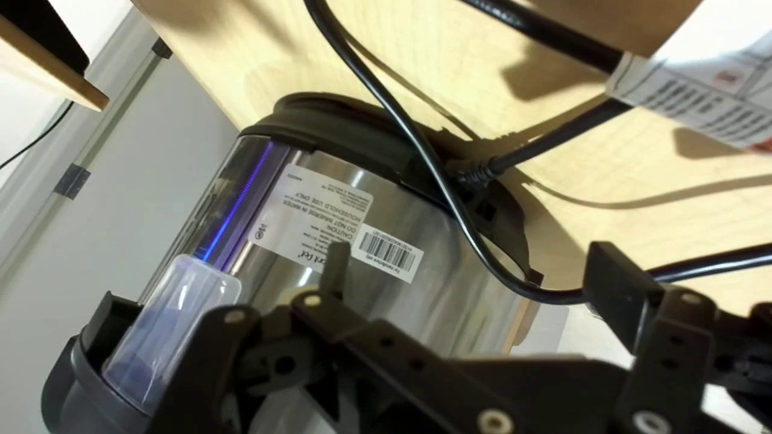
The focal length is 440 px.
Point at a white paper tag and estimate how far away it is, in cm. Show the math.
Position in the image: (315, 210)
Edges: (267, 198), (353, 237)
Size in pixels = √((353 - 267)² + (237 - 198)²) = 94 px
True size ≈ 5.8 cm
Depth = focal length · true size / size in pixels = 440 · 5.8 / 94 = 27.1 cm
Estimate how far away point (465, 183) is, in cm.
25.0
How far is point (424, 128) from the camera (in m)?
0.283
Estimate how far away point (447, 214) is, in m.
0.267
